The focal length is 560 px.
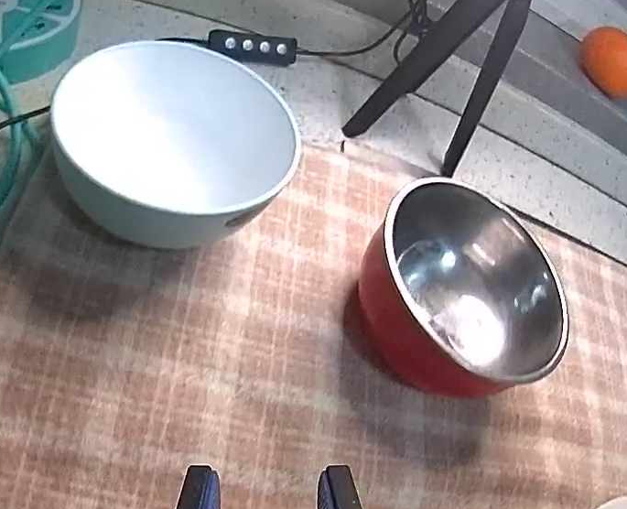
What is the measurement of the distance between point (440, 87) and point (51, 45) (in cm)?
31.7

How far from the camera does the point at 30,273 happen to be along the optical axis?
8.81 inches

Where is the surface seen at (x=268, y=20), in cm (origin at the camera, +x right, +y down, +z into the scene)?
(-3.3, -19.2, 43.2)

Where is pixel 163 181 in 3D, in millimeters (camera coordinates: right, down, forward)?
(-70, -35, 258)

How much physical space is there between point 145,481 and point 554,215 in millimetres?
418

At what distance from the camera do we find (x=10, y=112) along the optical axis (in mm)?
269

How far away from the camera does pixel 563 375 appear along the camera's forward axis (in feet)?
1.081

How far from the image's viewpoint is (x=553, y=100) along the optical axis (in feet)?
1.588

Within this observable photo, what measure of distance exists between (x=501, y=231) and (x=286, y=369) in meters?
0.140

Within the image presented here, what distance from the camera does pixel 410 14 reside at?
1.331ft

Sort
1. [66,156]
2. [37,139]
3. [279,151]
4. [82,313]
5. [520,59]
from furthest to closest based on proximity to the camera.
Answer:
1. [520,59]
2. [37,139]
3. [279,151]
4. [82,313]
5. [66,156]

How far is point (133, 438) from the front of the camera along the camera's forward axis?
0.689 feet

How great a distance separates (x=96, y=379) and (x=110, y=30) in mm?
286

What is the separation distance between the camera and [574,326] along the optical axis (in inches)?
14.11

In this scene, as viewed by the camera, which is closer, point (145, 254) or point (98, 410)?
point (98, 410)

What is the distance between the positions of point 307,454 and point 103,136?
0.168 meters

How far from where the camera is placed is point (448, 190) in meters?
0.286

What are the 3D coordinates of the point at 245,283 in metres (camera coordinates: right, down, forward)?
(-0.033, 0.014, 0.271)

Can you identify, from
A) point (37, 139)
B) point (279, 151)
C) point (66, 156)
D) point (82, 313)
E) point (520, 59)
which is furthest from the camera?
point (520, 59)

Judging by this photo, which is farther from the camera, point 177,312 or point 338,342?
point 338,342

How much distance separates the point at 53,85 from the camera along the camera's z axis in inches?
13.19

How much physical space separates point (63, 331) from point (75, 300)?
0.052ft

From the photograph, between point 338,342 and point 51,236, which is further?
point 338,342
